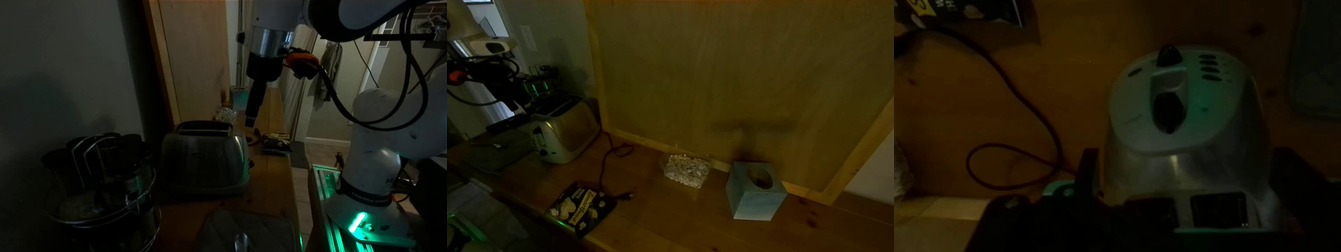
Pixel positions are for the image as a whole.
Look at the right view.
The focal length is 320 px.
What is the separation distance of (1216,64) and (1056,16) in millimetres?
187

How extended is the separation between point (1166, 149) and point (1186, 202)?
0.046 meters

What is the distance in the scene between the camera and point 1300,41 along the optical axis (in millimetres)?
324

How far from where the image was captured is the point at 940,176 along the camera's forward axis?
1.693ft

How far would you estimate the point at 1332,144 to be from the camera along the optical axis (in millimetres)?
381

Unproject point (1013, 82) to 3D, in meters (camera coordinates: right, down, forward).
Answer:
(-0.133, -0.056, 0.411)

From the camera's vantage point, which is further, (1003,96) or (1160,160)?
(1003,96)

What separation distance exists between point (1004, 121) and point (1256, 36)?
1.094ft

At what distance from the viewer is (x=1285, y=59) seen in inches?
13.41

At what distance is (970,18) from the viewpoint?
33.8 centimetres

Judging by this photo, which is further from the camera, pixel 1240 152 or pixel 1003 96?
pixel 1003 96

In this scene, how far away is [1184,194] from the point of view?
225mm

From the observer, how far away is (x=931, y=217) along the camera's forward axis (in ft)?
1.665

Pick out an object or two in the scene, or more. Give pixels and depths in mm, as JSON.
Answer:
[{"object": "black dial", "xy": [1168, 57], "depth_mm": 289}, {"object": "black lever", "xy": [1168, 112], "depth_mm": 220}, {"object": "toaster", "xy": [1133, 121], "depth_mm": 245}]

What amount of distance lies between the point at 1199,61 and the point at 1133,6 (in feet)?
0.345

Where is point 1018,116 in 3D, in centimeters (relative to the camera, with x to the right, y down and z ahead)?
(-13.3, -1.3, 43.5)

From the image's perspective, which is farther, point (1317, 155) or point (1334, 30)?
point (1317, 155)

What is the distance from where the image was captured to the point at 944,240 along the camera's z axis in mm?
467
